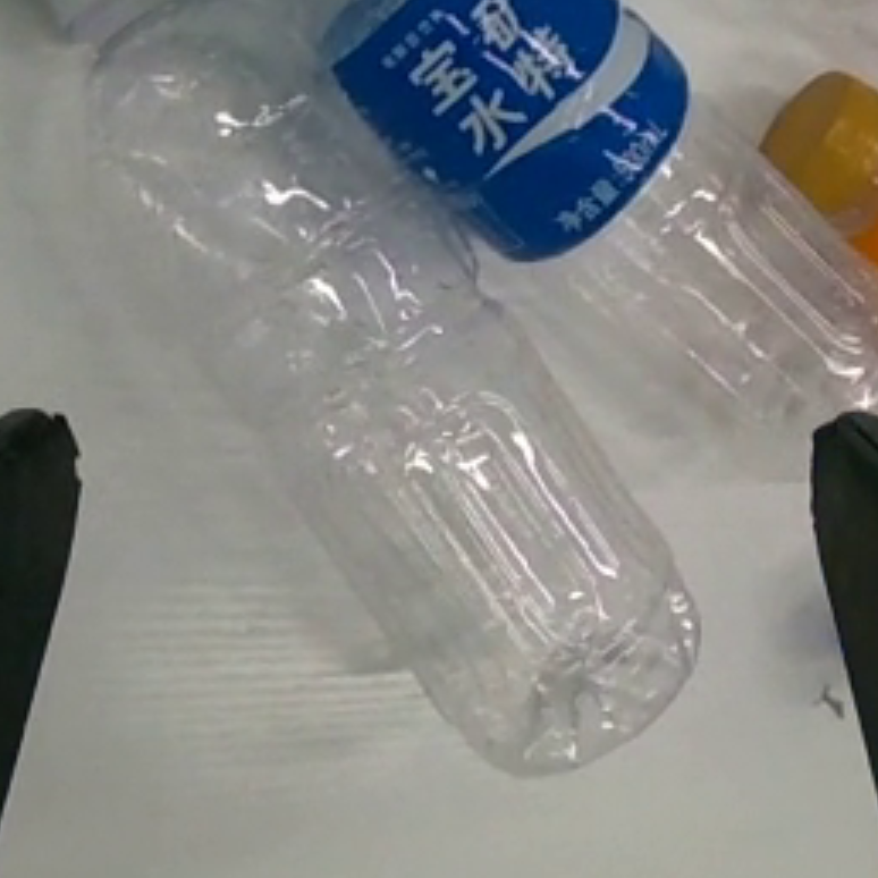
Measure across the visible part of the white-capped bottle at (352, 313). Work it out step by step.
Real size ≈ 6.3 cm
Edge pixels: (232, 406), (458, 232)
Size in pixels = √((458 − 232)² + (406 − 232)²) = 285 px
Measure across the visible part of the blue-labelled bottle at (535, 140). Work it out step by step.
Real size ≈ 5.9 cm
Edge pixels: (456, 212), (653, 34)
Size in pixels = √((653 − 456)² + (212 − 34)²) = 266 px
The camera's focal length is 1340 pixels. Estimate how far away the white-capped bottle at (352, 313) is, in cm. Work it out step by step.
Distance = focal length × real size ÷ size in pixels = 1340 × 6.3 ÷ 285 = 29.6 cm
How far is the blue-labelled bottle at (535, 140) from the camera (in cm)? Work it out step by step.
Distance = focal length × real size ÷ size in pixels = 1340 × 5.9 ÷ 266 = 29.7 cm
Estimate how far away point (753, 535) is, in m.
0.39
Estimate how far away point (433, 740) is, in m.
0.34
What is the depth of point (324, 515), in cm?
28.6
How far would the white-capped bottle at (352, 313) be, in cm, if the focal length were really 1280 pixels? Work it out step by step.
Distance = focal length × real size ÷ size in pixels = 1280 × 6.3 ÷ 285 = 28.3 cm
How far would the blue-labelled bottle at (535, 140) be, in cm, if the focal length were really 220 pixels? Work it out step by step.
Distance = focal length × real size ÷ size in pixels = 220 × 5.9 ÷ 266 = 4.9 cm
